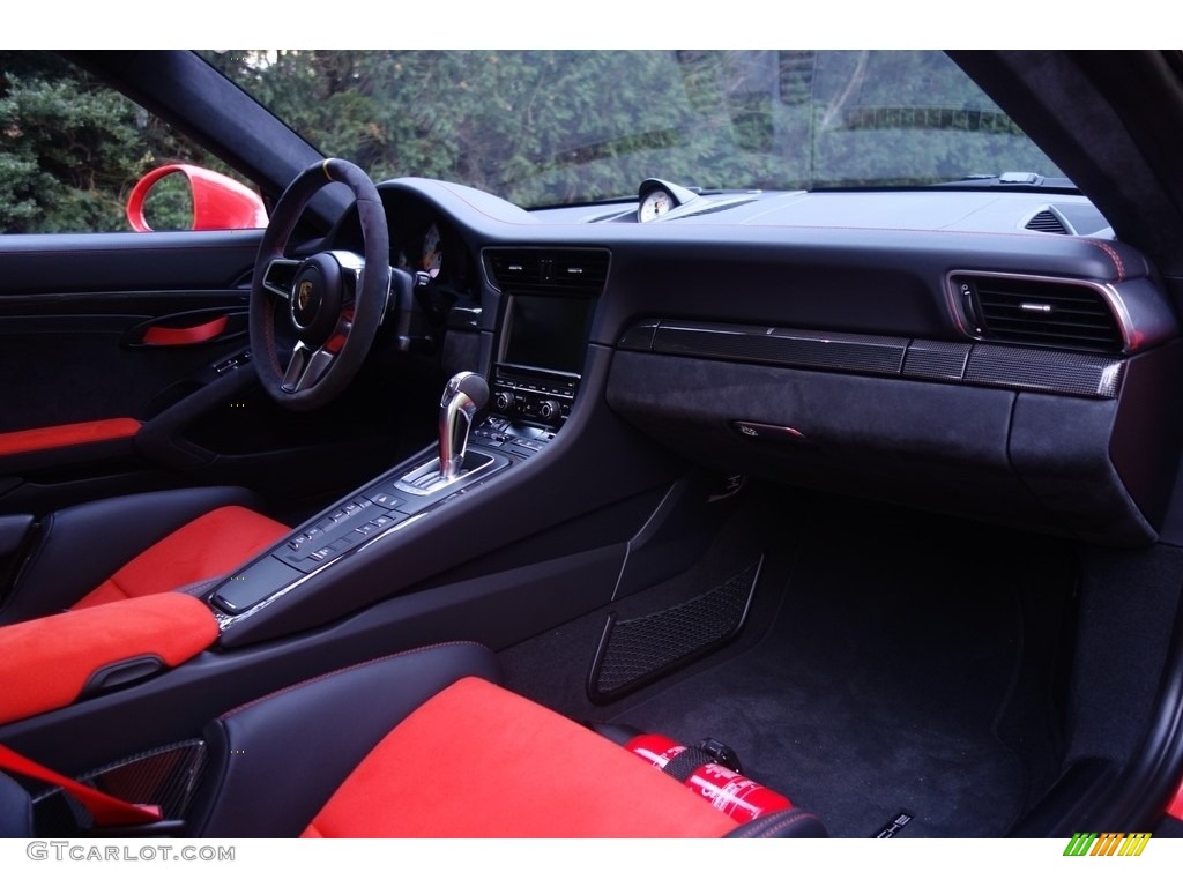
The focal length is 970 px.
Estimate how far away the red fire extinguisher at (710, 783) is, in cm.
159.2
